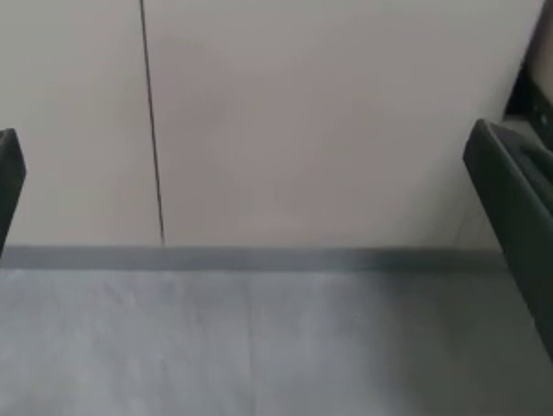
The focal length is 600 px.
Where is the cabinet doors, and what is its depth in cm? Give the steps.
Location: (315, 0)
Endpoints: (149, 41), (528, 41)
Apparent size = 528 - 149 = 379 px
Real size ~ 40.3 cm
Distance = focal length * real size / apparent size = 600 * 40.3 / 379 = 63.8 cm
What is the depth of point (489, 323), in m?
0.885
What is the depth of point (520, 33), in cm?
62.4
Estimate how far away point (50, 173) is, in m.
0.758
